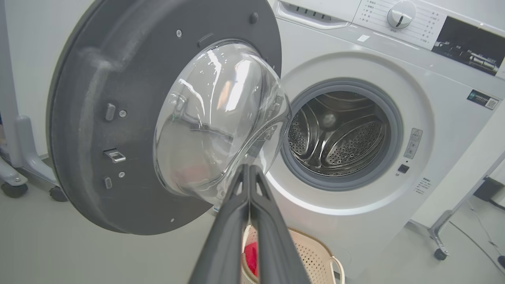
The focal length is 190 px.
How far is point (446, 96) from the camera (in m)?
0.417
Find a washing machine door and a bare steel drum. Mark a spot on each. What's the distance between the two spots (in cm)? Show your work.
Washing machine door: at (98, 118), depth ≈ 16.4 cm
Bare steel drum: at (335, 138), depth ≈ 86.1 cm
Difference across the image ≈ 50.2 cm
Depth difference = 86.1 - 16.4 = 69.7 cm
Total distance = √(difference across the image² + depth difference²) = √(50.2² + 69.7²) = 85.9 cm
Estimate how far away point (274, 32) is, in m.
0.347
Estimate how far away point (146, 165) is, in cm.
23.3
